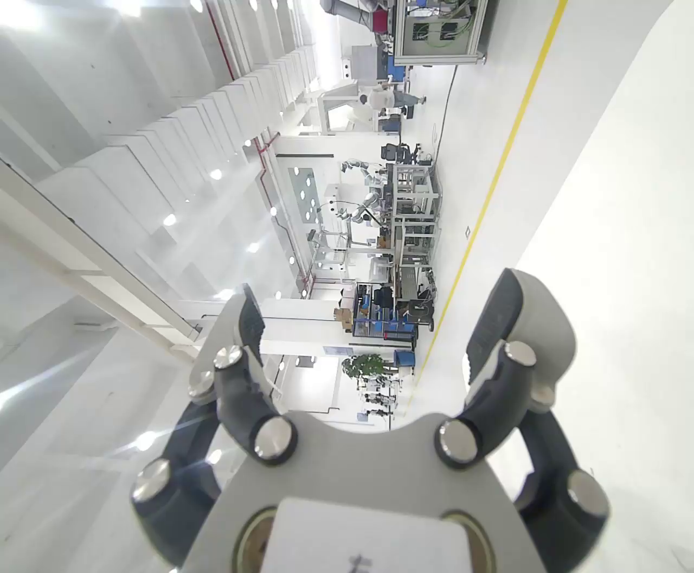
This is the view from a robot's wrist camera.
Q: How far from the spot at <324, 375> is the spot at <162, 385>, in m? Digits only.
A: 3.74
Q: How far from the spot at <81, 257> is the spot at <588, 66>, in m? Digits only.
A: 4.51
Q: How far from the spot at <580, 51> is the spot at <306, 340>, in m? Digits only.
A: 5.44
Q: Depth reading at the spot at <162, 385>, in m? Digits only.
A: 4.55
Q: Which one's nearer, the spot at <306, 340> or the spot at <580, 51>?
A: spot at <580, 51>
Q: How far into the scene is the spot at <178, 445>, counting from the camera, in m? Digits only.
A: 0.07
